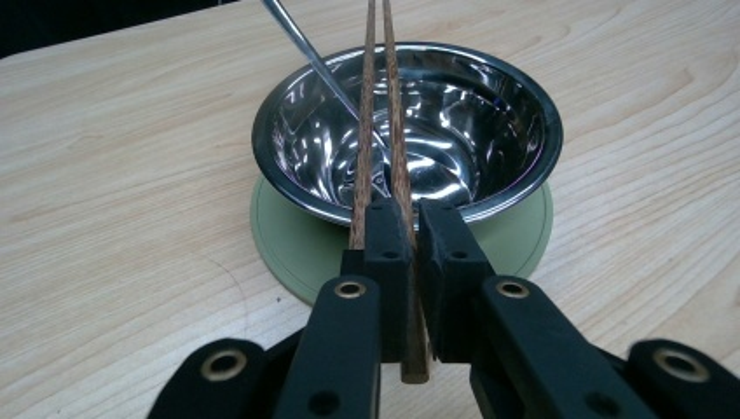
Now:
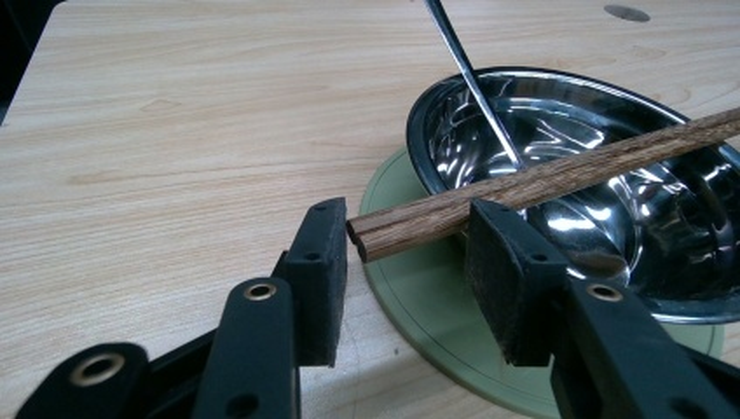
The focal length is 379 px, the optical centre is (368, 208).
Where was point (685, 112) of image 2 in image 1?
[561, 48]
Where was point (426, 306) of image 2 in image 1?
[302, 260]
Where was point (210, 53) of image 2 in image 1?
[127, 85]
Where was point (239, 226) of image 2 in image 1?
[154, 228]
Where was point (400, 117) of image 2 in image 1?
hidden
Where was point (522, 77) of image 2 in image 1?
[368, 55]
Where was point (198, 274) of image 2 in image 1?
[121, 272]
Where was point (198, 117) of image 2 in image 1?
[117, 145]
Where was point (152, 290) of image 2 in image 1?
[85, 291]
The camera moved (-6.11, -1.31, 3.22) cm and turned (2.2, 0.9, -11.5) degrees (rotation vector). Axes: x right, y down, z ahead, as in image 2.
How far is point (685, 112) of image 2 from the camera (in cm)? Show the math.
Match in image 1: (561, 48)
Lens distortion: small
Without the rotation = (561, 48) rotated by (-2.2, -0.9, 11.5) degrees = (577, 106)
Parallax in x = 577 - 685 = -108 px
Pixels from centre = 577 - 368 = 209 px
Depth = (focal length * move right - pixels from centre * move ahead) / parallax = (379 * (-6.11) - 209 * 3.22) / (-108) = (-2315.69 - 672.98) / (-108) = -2988.67 / (-108) = 27.7 cm
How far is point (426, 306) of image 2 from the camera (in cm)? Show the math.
Match in image 1: (302, 260)
Lens distortion: small
Without the rotation = (302, 260) rotated by (-2.2, -0.9, 11.5) degrees = (285, 260)
Parallax in x = 285 - 426 = -141 px
Pixels from centre = 285 - 368 = -83 px
Depth = (focal length * move right - pixels from centre * move ahead) / parallax = (379 * (-6.11) - (-83) * 3.22) / (-141) = (-2315.69 - (-267.26)) / (-141) = -2048.43 / (-141) = 14.5 cm
